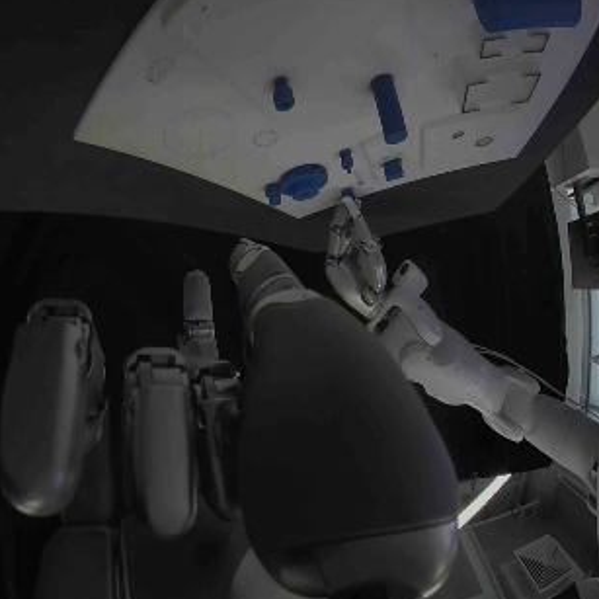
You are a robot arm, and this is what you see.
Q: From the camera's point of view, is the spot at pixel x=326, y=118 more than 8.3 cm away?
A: Yep.
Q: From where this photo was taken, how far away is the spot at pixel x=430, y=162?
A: 33.1 cm.
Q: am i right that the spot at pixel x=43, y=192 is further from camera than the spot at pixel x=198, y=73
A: Yep.
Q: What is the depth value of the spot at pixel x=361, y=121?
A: 23.0 cm.
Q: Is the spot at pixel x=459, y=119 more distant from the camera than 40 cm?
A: Nope.
